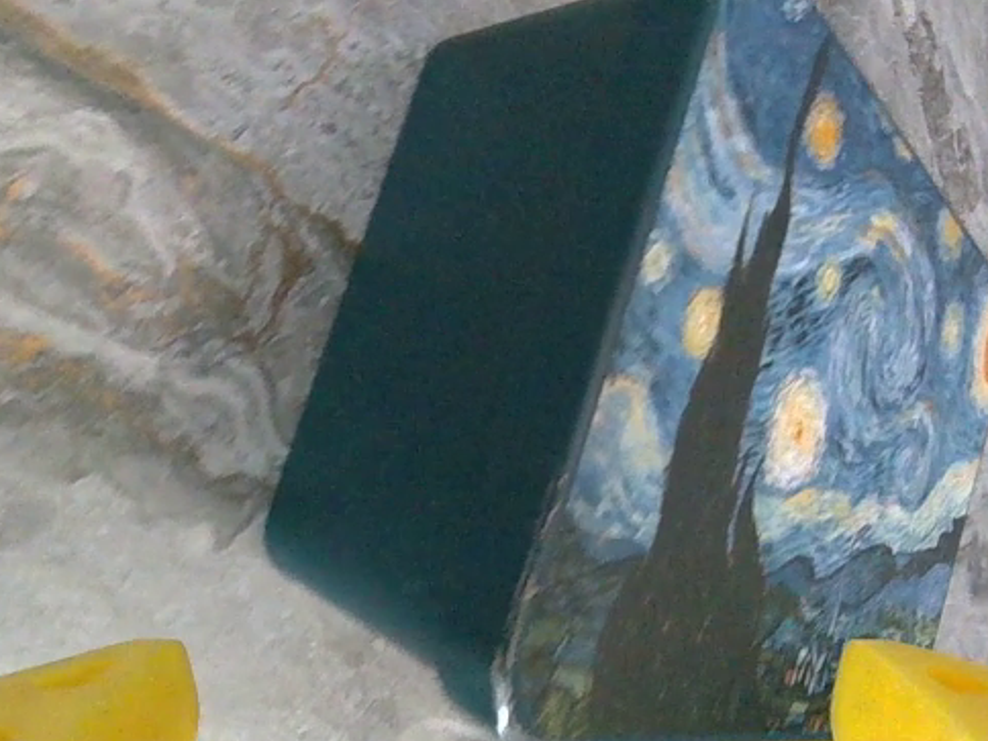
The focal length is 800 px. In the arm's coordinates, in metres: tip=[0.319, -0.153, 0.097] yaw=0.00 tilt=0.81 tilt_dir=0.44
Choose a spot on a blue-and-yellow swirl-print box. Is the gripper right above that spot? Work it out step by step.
Blue-and-yellow swirl-print box: at (644, 429)
Where the gripper would land: (210, 527)
Offset right in the picture ≈ 0.035 m
Offset up in the picture ≈ 0.025 m
Picture right, in the arm's axes = (cos(yaw), sin(yaw)) = (cos(0.00), sin(0.00)) = (1.000, 0.000)
Picture up, in the arm's axes = (-sin(yaw), cos(yaw)) = (0.000, 1.000)
Move = offset right × picture right + offset up × picture up = 0.035 × (1.000, 0.000) + 0.025 × (0.000, 1.000) = (0.035, 0.025) m
New position = tip + move = (0.319, -0.153) + (0.035, 0.025) = (0.354, -0.128) m
Distance to move = √(0.035² + 0.025²) = 0.043 m
Lined up (within 0.02 m)? 0.043 ≥ 0.02, so no
